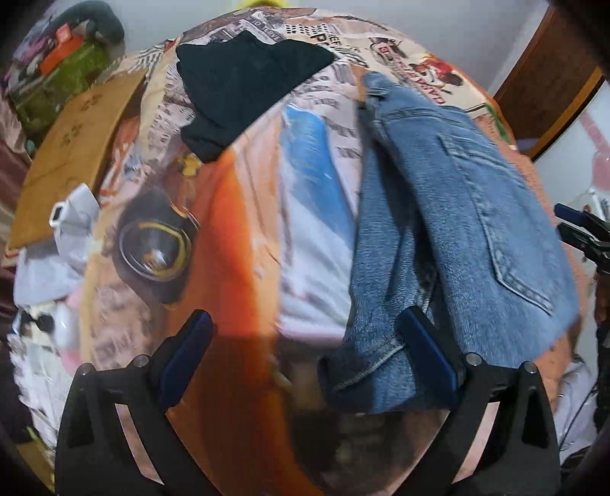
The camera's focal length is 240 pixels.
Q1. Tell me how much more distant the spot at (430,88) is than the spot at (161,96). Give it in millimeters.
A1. 114

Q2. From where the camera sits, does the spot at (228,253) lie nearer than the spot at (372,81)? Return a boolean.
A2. True

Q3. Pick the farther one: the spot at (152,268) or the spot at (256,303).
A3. spot at (152,268)

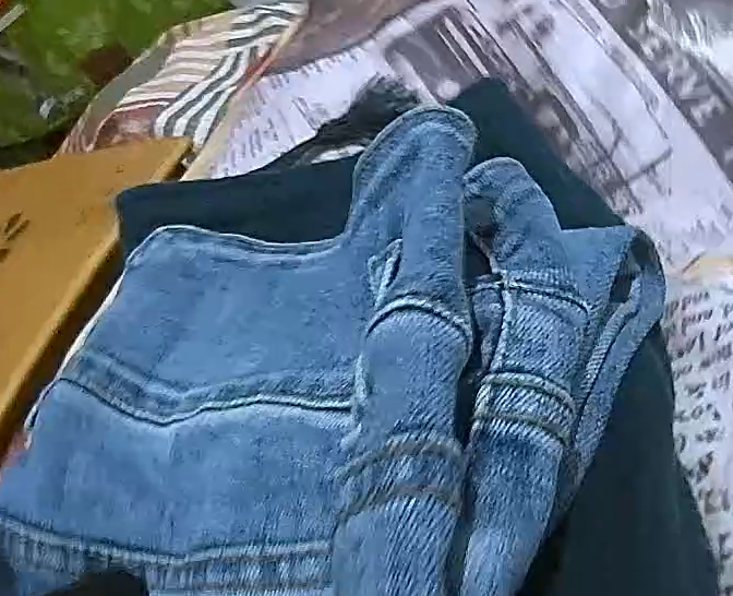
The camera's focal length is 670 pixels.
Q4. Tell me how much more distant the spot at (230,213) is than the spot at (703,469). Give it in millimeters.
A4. 108

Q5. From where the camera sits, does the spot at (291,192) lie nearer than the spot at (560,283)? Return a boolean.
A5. False

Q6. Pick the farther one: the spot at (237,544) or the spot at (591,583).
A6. spot at (237,544)

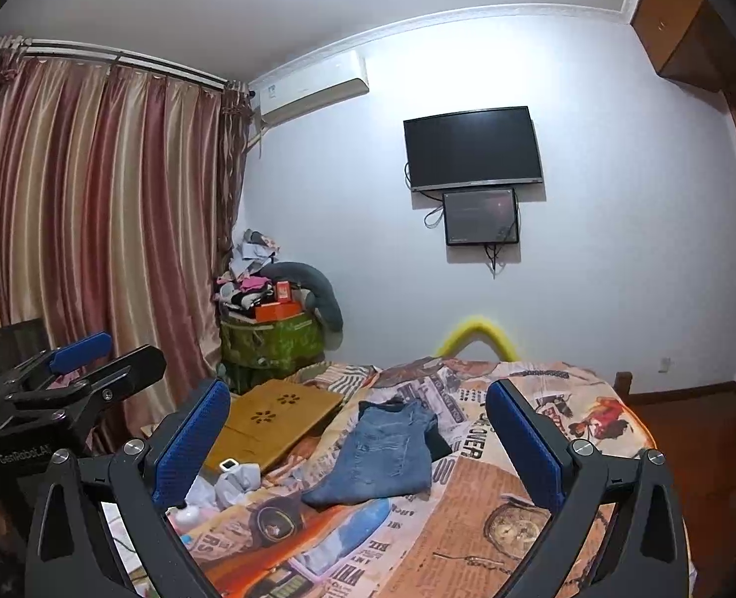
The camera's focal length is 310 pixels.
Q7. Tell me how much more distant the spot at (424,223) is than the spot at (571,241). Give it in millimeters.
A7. 335

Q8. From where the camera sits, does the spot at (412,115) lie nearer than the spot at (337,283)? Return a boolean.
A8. True

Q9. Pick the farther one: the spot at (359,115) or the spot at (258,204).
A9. spot at (258,204)

